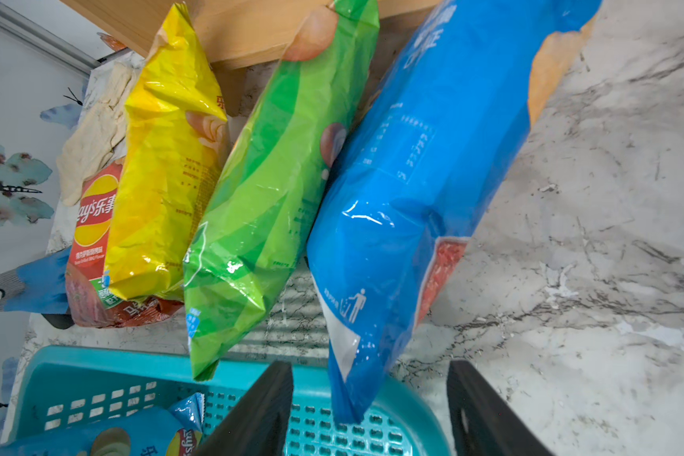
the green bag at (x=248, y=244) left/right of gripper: left
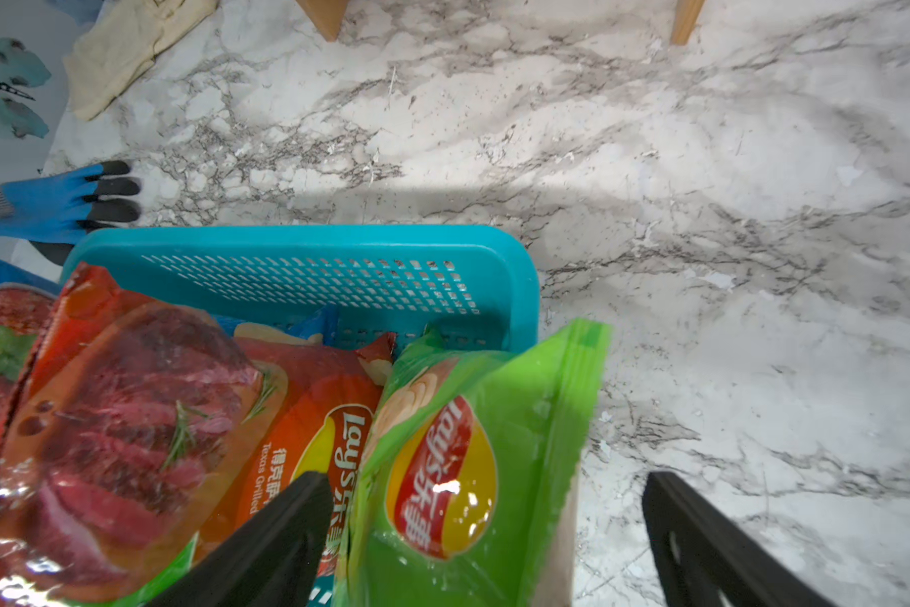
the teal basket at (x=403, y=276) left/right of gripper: left
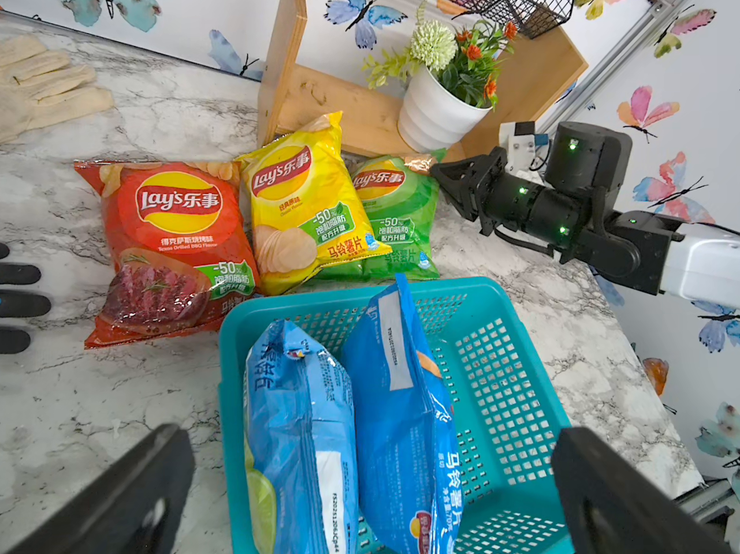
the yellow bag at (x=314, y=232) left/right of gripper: left
